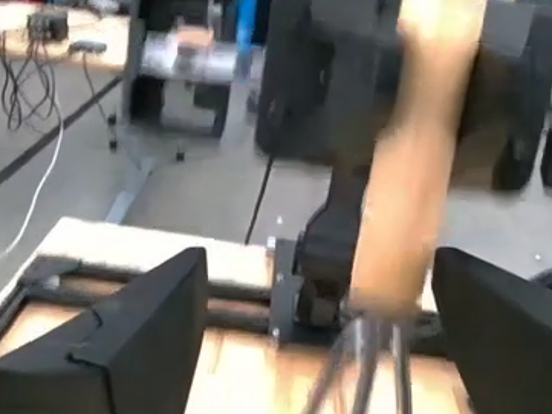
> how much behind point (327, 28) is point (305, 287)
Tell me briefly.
By about 48.2 centimetres.
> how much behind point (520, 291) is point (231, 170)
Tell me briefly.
By about 276.9 centimetres.
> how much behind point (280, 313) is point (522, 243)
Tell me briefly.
By about 197.7 centimetres.
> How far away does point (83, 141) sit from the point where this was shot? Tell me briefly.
288.6 centimetres.
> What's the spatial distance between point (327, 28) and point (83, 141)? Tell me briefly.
I get 299.7 centimetres.
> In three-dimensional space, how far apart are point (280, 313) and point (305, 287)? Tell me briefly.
4.8 centimetres
